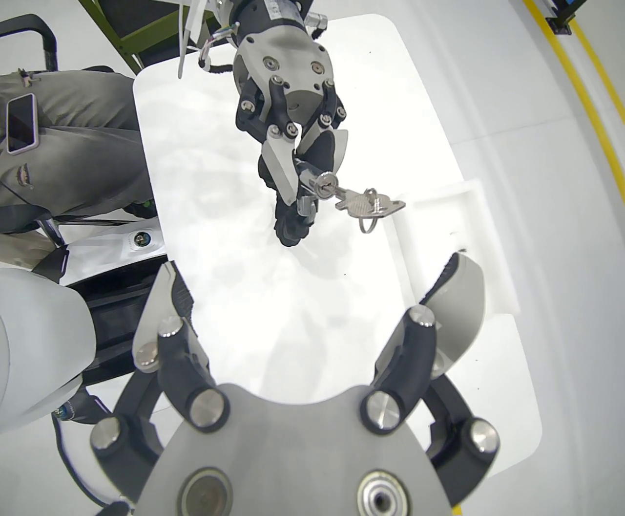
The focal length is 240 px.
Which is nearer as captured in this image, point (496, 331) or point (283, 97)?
point (283, 97)

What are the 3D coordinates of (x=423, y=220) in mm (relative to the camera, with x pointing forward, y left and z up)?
(433, -233, 57)

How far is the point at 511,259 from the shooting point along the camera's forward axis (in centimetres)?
106.8

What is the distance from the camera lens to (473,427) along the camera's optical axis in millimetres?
64

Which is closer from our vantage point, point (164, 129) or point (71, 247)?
point (164, 129)

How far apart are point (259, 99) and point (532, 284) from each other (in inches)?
59.13

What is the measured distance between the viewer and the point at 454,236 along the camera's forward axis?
1.425ft

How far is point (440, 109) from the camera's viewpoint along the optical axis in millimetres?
1147

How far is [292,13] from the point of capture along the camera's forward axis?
0.166 m

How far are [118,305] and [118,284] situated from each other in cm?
6.6

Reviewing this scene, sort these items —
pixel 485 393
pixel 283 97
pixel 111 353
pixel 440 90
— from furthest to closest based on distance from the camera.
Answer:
pixel 440 90 > pixel 111 353 > pixel 485 393 > pixel 283 97

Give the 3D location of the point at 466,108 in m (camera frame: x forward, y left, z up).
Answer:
(1.149, -0.879, 0.750)

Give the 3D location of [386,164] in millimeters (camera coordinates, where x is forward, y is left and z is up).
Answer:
(461, -172, 171)

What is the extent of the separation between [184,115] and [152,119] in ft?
0.221

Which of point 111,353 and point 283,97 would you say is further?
point 111,353

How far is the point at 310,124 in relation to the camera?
7.57 inches

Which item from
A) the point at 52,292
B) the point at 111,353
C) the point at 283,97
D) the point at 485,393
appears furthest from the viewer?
the point at 111,353

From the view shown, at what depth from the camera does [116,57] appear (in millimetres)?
1155

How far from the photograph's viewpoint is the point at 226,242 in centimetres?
44.2

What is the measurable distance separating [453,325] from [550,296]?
155.8 centimetres

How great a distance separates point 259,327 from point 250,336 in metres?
0.023

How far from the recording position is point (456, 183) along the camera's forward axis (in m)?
0.414

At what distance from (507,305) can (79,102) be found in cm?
103.5
